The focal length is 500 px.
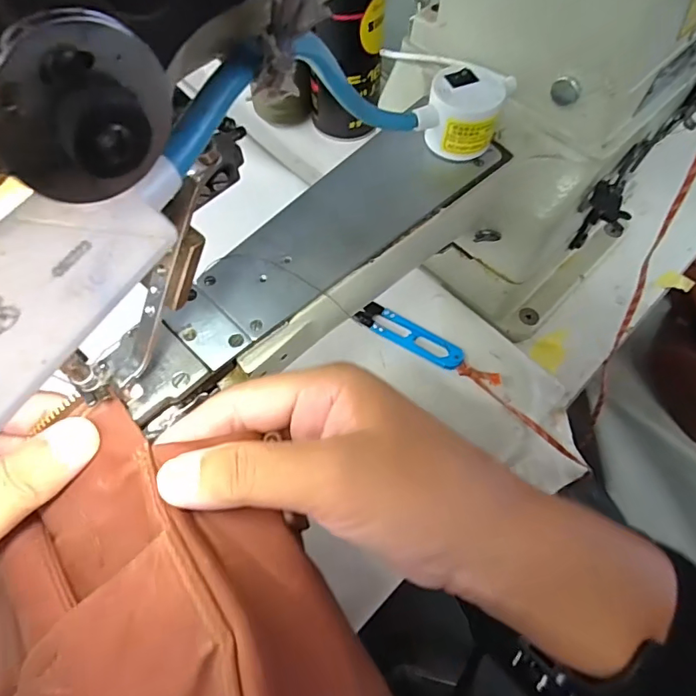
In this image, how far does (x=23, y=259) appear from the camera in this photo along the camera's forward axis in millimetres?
86

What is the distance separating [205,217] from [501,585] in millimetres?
326

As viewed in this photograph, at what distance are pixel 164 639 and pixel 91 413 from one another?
0.087m

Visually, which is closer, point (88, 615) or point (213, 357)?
point (88, 615)

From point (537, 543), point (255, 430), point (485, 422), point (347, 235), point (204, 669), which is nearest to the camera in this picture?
point (204, 669)

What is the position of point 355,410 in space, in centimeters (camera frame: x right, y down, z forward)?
(0.3, 2.4, 19.1)

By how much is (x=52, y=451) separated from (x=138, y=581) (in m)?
0.058

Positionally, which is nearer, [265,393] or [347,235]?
[265,393]

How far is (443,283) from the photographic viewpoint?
39.8cm

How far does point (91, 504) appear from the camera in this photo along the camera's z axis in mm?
189

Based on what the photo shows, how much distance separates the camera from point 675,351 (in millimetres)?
547

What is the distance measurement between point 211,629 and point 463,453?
102 mm

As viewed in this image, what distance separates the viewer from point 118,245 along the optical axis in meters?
0.097

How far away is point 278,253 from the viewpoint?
0.236 m

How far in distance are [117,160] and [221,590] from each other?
0.134 meters

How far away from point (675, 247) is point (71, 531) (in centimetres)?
49.7

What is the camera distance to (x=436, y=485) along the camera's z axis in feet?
0.559

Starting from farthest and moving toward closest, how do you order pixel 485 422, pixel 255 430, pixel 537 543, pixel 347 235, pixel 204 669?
pixel 485 422, pixel 347 235, pixel 255 430, pixel 537 543, pixel 204 669

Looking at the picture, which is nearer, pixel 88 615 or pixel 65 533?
pixel 88 615

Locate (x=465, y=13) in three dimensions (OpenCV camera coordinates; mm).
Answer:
(63, -181, 268)

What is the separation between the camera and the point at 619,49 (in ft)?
0.737

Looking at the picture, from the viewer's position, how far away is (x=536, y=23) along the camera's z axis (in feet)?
0.797

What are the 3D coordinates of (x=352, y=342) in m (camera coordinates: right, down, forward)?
(0.003, -0.004, 0.365)
